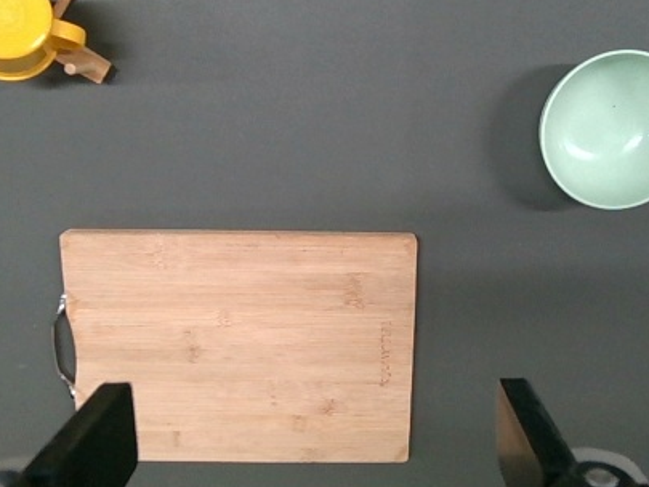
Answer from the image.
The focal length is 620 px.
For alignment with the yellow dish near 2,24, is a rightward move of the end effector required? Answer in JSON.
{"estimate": false}

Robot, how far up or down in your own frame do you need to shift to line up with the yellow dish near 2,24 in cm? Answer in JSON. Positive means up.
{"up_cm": 15.3}

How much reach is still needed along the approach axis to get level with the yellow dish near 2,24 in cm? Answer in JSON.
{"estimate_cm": 29.1}

